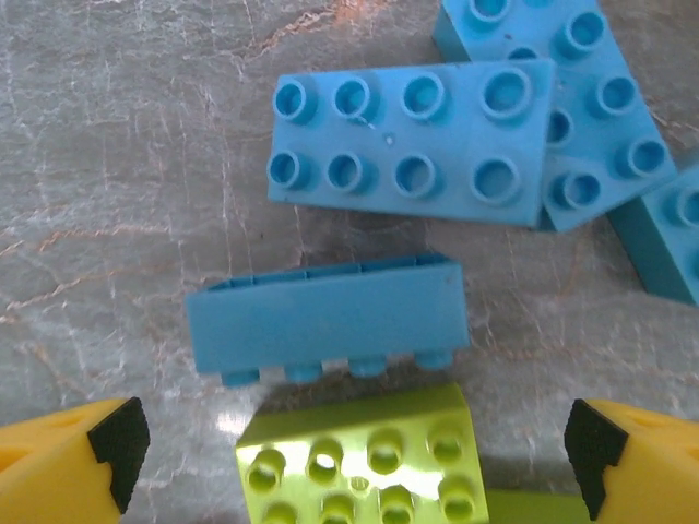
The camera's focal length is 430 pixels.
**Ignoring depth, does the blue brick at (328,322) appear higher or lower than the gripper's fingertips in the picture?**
In the picture, the blue brick at (328,322) appears higher than the gripper's fingertips.

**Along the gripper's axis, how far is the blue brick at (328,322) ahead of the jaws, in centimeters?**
The blue brick at (328,322): 1.2 cm.

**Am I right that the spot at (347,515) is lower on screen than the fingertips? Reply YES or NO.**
YES.

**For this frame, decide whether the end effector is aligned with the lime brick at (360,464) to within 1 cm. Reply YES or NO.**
NO

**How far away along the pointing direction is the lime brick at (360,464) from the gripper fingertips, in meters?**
Estimated 0.008 m.

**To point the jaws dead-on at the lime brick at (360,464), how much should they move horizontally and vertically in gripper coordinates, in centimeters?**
You'd move 0.1 cm right and 2.5 cm down.

